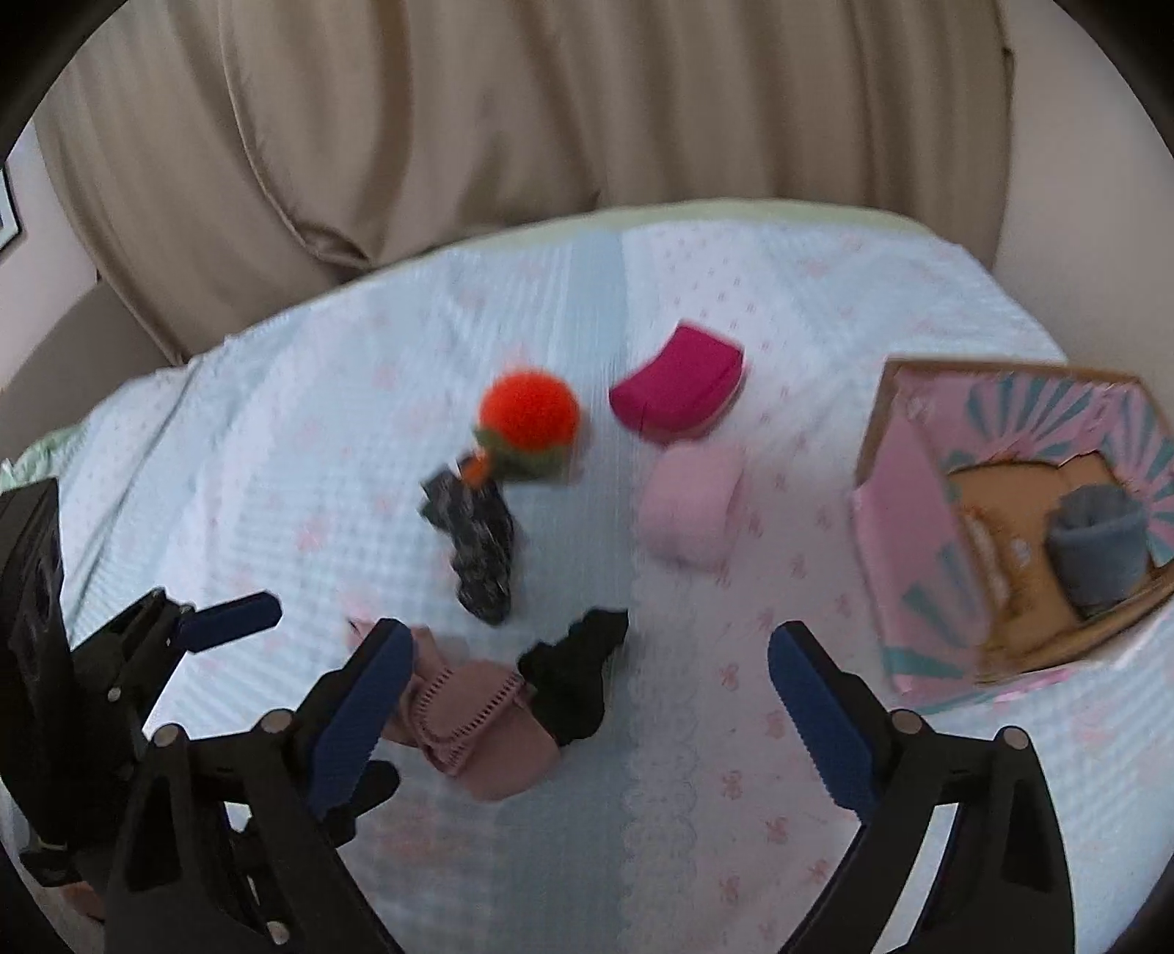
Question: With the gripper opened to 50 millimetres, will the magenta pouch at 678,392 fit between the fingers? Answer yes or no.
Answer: no

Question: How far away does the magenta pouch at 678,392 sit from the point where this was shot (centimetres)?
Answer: approximately 30.3 centimetres

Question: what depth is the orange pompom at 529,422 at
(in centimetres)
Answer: approximately 30.2 centimetres

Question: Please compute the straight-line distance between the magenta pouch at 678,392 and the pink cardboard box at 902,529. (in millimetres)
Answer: approximately 175 millimetres

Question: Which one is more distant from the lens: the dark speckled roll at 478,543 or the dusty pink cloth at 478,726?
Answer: the dark speckled roll

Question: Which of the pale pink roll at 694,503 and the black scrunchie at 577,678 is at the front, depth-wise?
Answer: the black scrunchie

